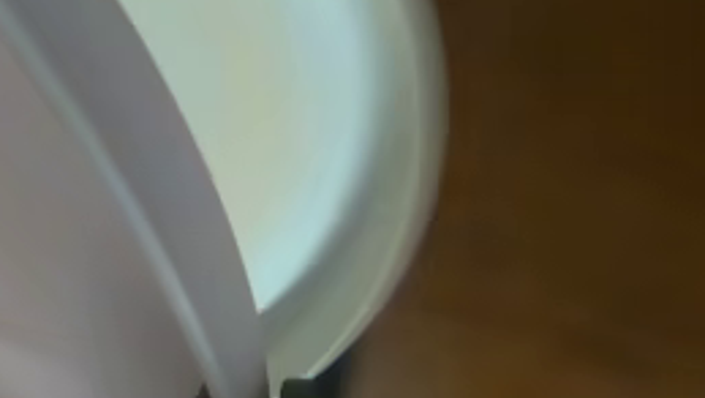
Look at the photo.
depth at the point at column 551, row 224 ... 14.0 inches.
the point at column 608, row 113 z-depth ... 14.8 inches.
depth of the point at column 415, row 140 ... 11.4 inches.
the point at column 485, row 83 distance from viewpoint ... 13.4 inches.
